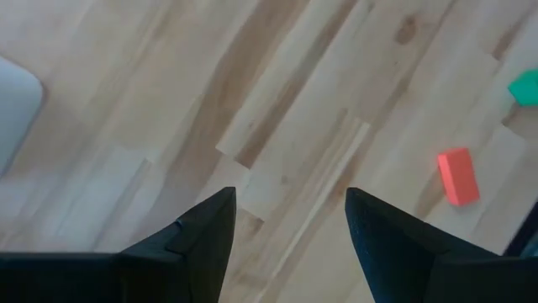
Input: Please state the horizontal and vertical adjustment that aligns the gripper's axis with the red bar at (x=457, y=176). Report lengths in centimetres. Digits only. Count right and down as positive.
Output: [19.9, 7.1]
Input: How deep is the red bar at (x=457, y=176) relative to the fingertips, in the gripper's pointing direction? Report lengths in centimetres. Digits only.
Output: 18.1
